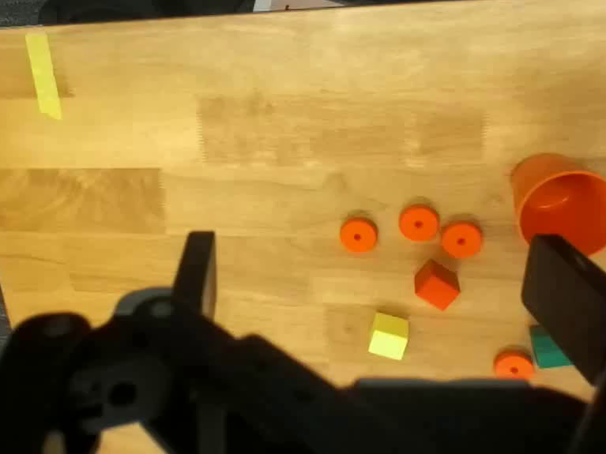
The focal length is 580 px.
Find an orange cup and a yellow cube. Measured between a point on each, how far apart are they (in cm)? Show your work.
Orange cup: at (570, 204), depth ≈ 51.2 cm
Yellow cube: at (390, 327), depth ≈ 59.1 cm
Offset across the image ≈ 19.0 cm
Depth offset = 59.1 − 51.2 = 7.9 cm
Total distance = √(offset across the image² + depth offset²) = √(19.0² + 7.9²) = 20.6 cm
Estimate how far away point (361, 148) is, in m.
0.551
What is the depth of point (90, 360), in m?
0.106
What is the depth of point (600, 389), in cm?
8.7
